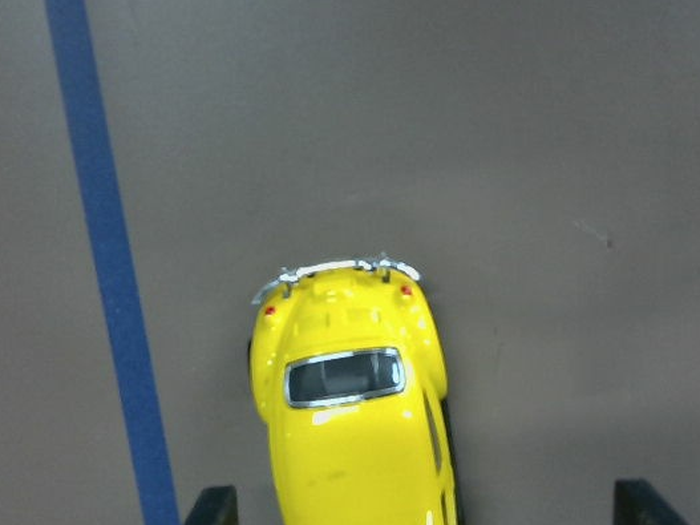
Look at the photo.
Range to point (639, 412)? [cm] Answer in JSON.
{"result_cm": 16.4}
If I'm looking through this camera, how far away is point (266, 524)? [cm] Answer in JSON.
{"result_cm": 17.4}
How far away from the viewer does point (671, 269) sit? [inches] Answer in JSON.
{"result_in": 6.2}
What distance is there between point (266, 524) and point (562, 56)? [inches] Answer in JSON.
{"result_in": 5.9}
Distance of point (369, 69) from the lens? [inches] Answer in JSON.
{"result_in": 6.2}
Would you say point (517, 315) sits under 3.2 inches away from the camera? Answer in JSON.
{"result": false}
